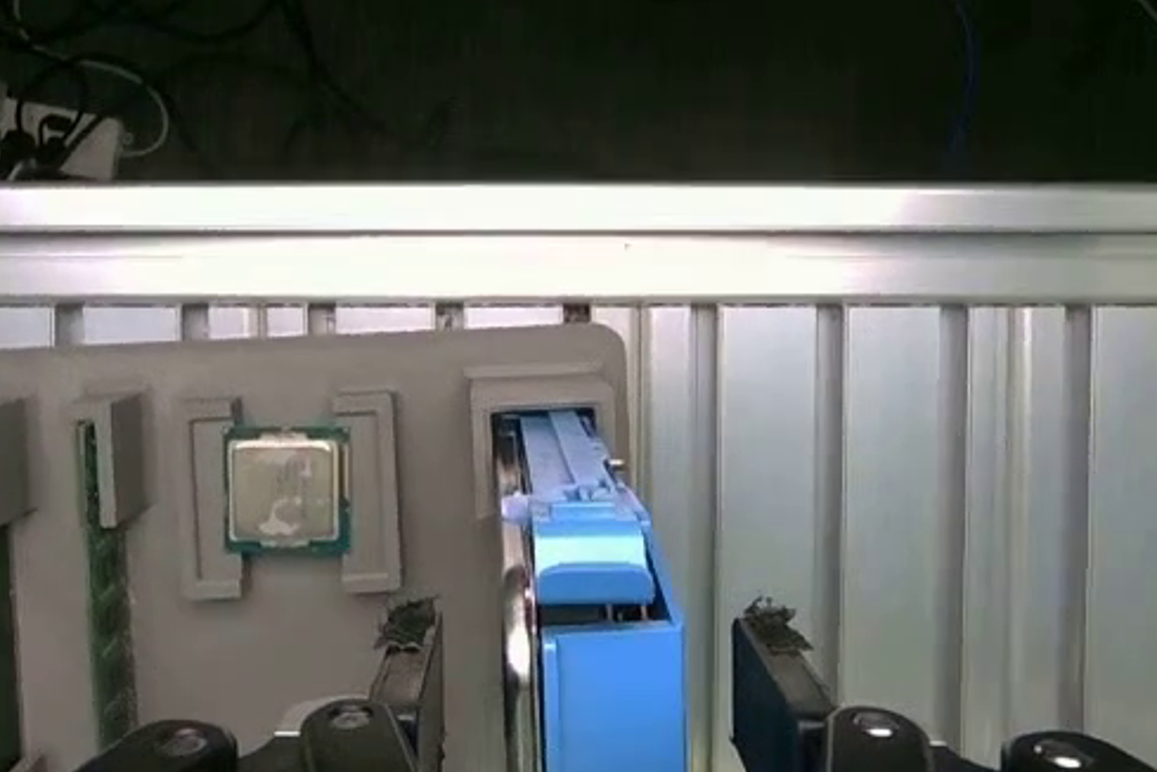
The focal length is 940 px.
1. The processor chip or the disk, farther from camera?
processor chip
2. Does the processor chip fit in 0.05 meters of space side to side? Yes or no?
yes
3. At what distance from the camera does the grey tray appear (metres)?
0.281
